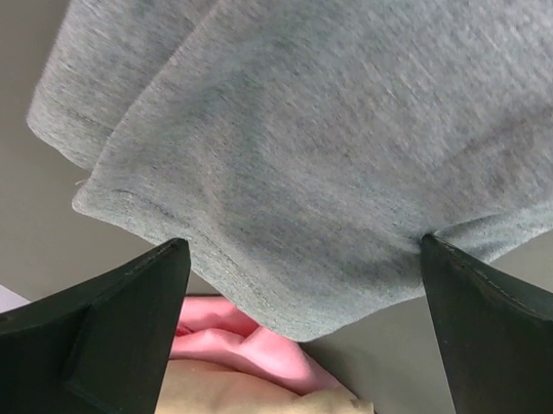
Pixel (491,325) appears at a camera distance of 8.9 cm.
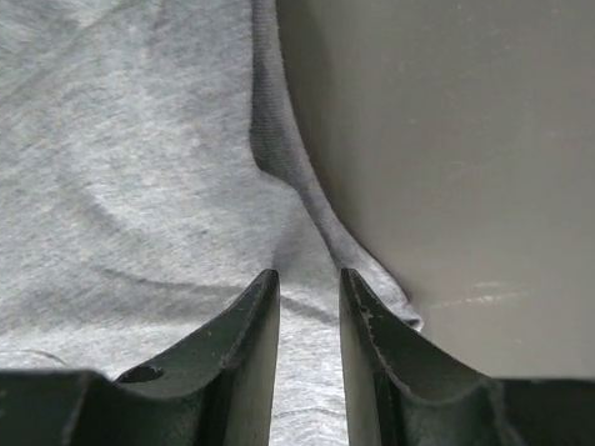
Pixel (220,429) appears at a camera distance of 6.2 cm.
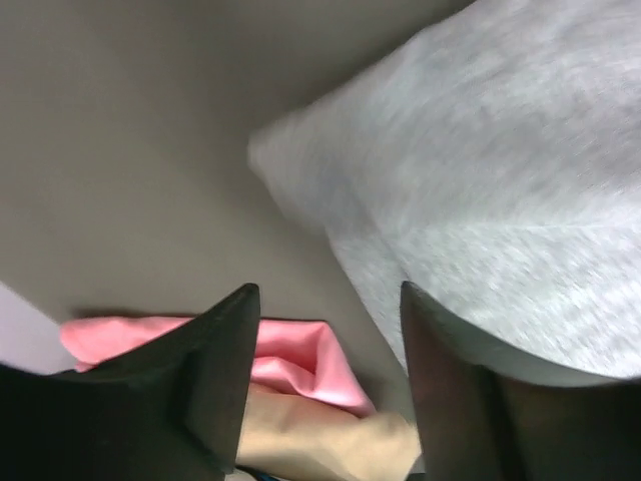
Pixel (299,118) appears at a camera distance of 15.3 cm.
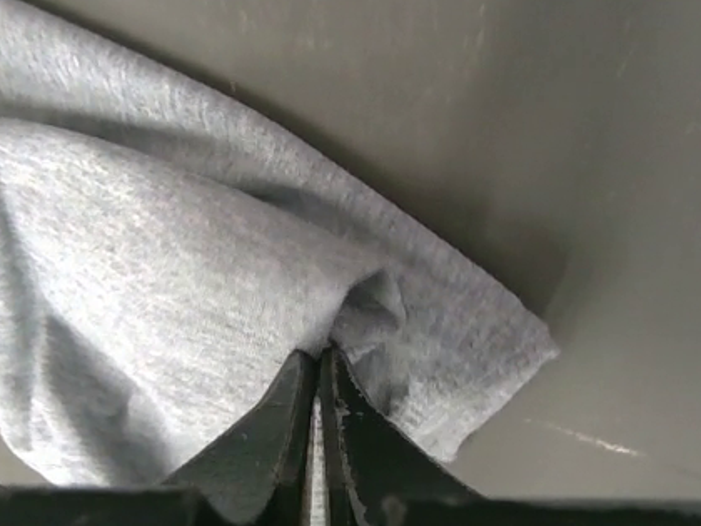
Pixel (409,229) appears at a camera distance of 14.4 cm.
